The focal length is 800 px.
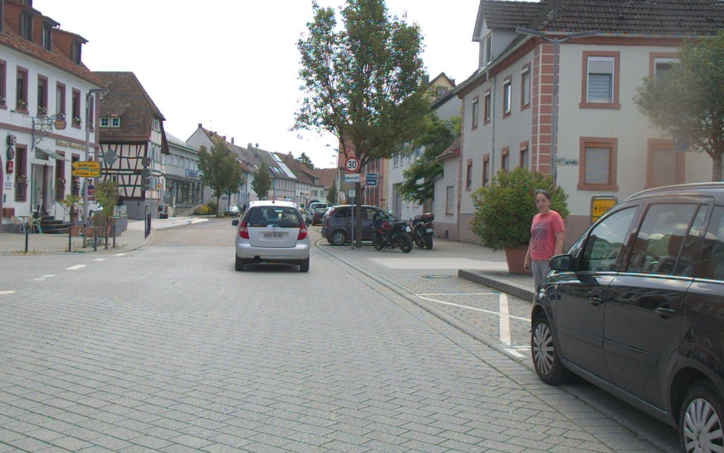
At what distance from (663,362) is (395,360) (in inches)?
138

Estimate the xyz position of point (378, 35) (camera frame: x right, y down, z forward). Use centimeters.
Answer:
(60, -672, 2955)

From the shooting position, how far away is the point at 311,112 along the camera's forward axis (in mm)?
29828

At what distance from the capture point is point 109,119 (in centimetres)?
6901

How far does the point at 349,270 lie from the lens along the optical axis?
1950 centimetres

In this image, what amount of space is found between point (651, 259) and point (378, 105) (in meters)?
23.5

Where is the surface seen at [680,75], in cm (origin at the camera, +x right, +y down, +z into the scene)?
(477, -216, 1225)

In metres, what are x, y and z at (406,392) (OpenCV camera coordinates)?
(0.37, 1.30, 6.64)

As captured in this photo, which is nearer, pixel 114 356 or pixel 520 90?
pixel 114 356

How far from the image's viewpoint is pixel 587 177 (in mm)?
27815

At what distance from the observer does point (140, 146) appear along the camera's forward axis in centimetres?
6816

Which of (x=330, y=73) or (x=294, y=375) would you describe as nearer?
(x=294, y=375)

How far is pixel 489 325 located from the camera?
32.9 ft

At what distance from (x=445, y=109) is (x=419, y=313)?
131ft

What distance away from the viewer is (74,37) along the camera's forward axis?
44.0 metres

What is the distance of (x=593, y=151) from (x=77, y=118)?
28187 mm

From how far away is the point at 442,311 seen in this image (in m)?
11.4

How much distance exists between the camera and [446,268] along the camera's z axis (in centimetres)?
1960

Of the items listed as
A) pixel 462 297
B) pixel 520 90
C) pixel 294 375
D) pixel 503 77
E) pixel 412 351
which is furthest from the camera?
pixel 503 77

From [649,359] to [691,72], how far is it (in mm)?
8370

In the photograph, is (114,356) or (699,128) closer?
(114,356)

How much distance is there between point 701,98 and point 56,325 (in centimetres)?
938

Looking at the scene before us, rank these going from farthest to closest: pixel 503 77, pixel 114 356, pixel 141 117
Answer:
pixel 141 117 > pixel 503 77 > pixel 114 356
